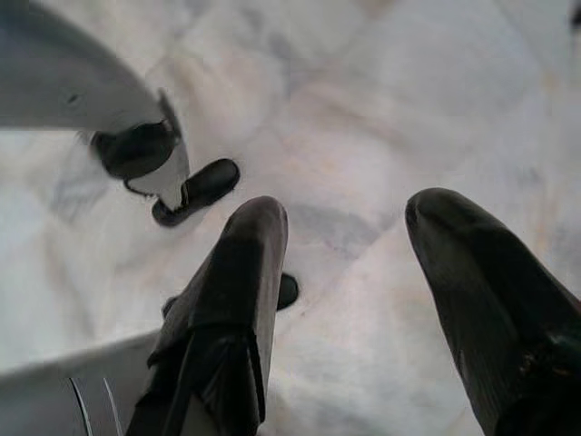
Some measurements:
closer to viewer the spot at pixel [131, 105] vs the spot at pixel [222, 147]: the spot at pixel [131, 105]
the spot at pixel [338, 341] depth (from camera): 68 centimeters
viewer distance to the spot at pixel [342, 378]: 67 centimeters
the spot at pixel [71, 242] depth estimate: 77 centimeters
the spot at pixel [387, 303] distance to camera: 68 centimeters
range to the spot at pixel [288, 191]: 72 centimeters
